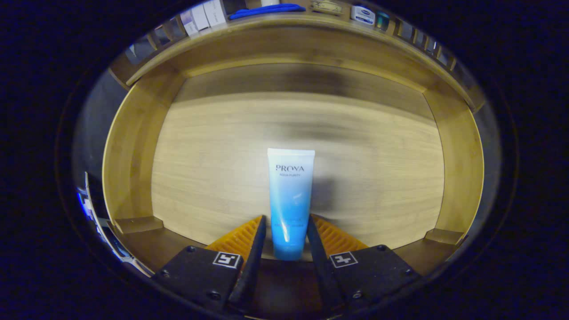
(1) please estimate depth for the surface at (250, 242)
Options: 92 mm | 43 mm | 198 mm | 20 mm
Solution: 92 mm
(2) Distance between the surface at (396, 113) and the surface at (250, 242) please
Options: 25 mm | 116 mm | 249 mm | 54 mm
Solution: 249 mm
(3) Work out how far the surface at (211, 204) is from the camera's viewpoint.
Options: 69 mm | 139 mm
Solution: 139 mm
